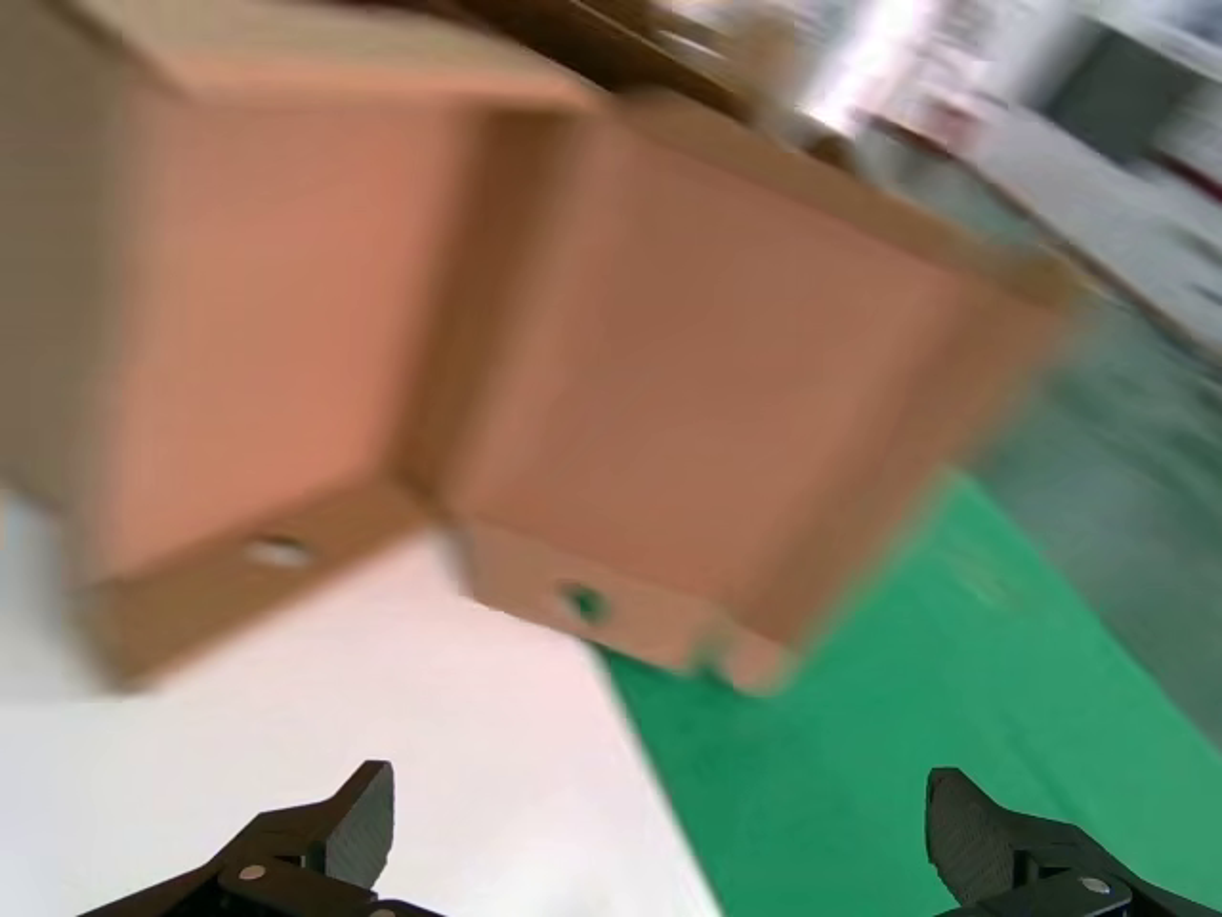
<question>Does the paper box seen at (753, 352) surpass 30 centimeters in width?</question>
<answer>nope</answer>
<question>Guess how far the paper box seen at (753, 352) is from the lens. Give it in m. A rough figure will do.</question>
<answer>~0.34 meters</answer>
